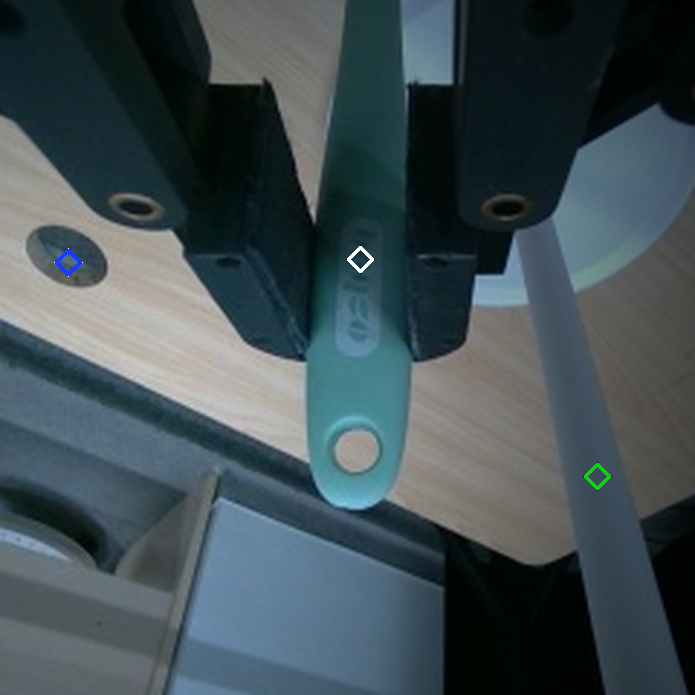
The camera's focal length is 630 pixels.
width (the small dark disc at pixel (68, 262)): 1.8 inches
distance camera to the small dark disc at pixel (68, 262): 16.1 inches
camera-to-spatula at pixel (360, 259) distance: 4.2 inches
